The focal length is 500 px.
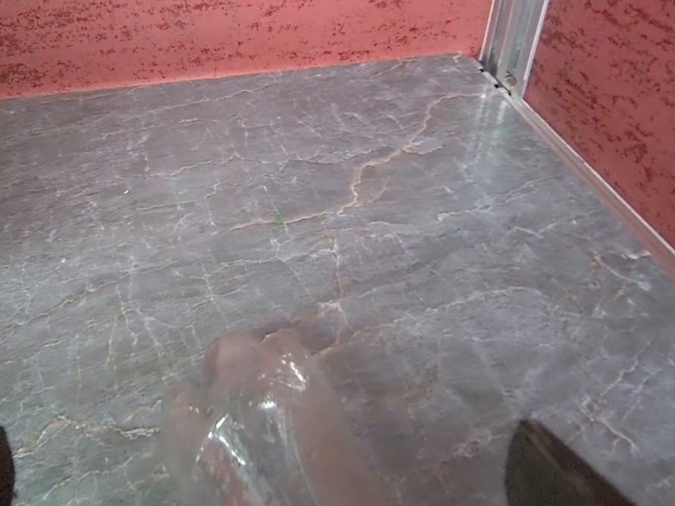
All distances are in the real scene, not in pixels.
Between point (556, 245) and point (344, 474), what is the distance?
174 millimetres

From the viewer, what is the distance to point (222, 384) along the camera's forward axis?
0.235 metres

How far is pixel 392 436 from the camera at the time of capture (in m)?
0.227

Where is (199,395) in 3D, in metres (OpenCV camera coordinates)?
(-0.063, 0.058, 0.230)

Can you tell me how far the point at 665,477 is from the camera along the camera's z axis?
22.8cm

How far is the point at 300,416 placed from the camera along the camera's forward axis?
0.229 m

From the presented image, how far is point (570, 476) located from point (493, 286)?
7.92 inches

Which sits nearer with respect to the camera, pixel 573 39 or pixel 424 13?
pixel 573 39

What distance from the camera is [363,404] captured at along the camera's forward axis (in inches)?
9.25

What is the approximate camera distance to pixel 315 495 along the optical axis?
209mm

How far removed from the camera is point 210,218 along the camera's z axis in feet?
0.999

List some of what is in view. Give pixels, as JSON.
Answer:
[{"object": "clear bottle", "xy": [265, 430]}]

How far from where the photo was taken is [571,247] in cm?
30.8

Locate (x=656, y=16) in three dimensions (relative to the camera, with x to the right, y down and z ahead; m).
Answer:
(0.207, -0.149, 0.356)

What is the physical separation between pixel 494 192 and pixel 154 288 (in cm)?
21.4

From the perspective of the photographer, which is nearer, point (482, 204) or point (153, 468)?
point (153, 468)

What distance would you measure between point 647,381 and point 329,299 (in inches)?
5.51

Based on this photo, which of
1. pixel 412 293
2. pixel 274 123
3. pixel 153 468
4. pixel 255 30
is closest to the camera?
pixel 153 468
